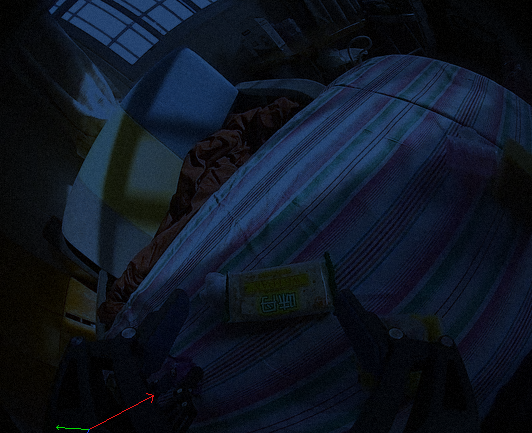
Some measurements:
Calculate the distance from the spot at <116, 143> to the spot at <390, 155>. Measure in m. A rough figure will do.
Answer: 0.93 metres.
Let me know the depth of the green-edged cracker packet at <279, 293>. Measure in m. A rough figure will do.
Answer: 0.18 metres.
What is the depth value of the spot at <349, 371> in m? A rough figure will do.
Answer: 0.13 metres.
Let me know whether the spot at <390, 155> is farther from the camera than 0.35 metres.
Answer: No.
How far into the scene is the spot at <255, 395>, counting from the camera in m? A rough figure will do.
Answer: 0.17 metres.
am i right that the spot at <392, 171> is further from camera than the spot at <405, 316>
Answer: Yes.
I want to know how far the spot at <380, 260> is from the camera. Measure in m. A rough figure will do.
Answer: 0.16 metres.
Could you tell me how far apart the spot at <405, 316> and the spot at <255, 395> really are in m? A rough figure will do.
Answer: 0.17 metres.
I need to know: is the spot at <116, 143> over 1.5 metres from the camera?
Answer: No.
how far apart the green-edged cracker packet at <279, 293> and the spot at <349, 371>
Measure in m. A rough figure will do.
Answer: 0.10 metres.
